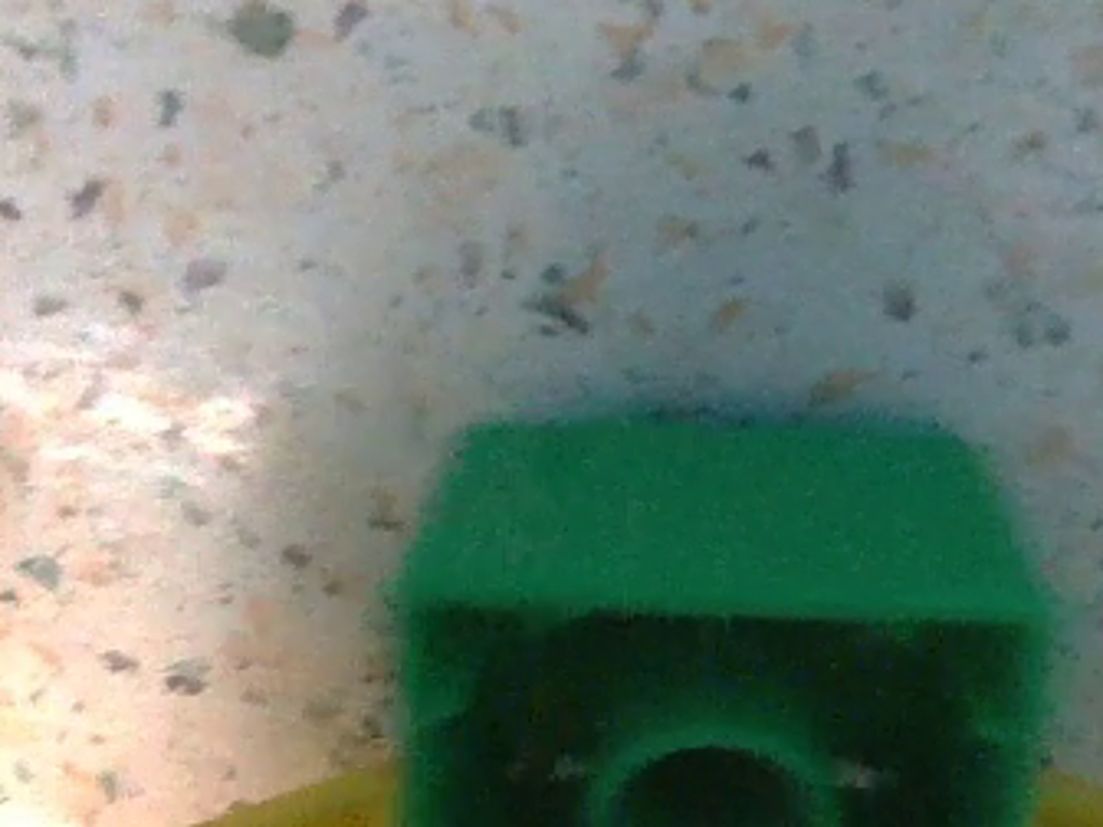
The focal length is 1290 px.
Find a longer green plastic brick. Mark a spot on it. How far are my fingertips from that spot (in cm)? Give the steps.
Where the fingertips would meet: pixel (696, 818), depth ≈ 9.3 cm
Longer green plastic brick: pixel (727, 664), depth ≈ 7.3 cm
Forward = object depth − fingertip depth = 7.3 − 9.3 = -2.0 cm
Right of the fingertips ≈ 0.1 cm
Down from the fingertips ≈ -1.6 cm
Distance = √(forward² + right² + down²) = √((-2.0)² + 0.1² + (-1.6)²) = 2.6 cm
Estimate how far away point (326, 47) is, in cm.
7.5
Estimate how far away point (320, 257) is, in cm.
8.0
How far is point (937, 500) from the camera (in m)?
0.074
